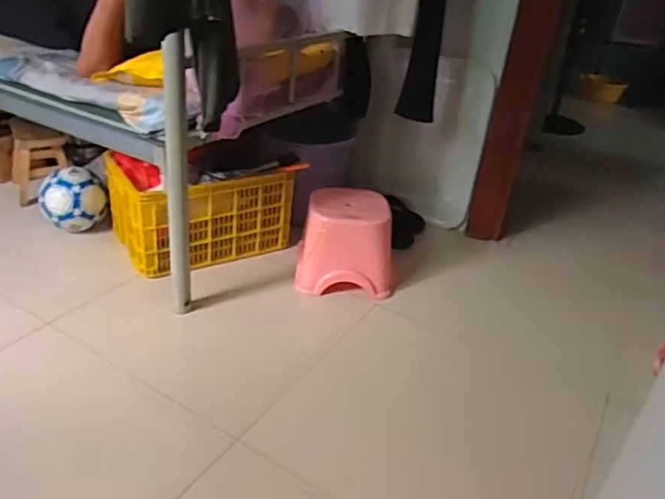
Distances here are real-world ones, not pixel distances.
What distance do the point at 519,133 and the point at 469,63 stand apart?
261 mm

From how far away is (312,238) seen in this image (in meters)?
1.50

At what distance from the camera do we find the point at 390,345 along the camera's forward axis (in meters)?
1.47

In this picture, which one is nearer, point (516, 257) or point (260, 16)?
point (260, 16)

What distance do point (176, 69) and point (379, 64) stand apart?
0.87m

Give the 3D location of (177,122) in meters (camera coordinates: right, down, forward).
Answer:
(-0.329, -0.270, 1.194)

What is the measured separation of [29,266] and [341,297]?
40.73 inches

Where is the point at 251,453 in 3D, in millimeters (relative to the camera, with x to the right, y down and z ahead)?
(-156, 390, 1089)

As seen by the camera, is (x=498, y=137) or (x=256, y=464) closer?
(x=256, y=464)

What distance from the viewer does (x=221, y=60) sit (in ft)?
3.53

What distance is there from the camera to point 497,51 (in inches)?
65.15

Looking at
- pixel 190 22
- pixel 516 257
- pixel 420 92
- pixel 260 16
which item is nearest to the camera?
pixel 190 22

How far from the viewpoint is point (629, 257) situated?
1790 millimetres

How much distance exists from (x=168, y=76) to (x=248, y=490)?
2.634ft

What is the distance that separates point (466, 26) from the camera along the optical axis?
1686 mm

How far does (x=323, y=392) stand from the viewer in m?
1.35

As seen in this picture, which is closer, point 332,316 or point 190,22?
point 190,22

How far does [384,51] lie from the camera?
70.98 inches

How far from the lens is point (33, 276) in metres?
1.79

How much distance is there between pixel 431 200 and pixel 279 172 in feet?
1.90

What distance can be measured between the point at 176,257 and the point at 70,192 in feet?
1.70

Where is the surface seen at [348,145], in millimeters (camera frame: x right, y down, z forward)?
(55, -353, 1933)

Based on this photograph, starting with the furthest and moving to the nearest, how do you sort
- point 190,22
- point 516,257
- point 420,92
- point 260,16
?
1. point 516,257
2. point 420,92
3. point 260,16
4. point 190,22
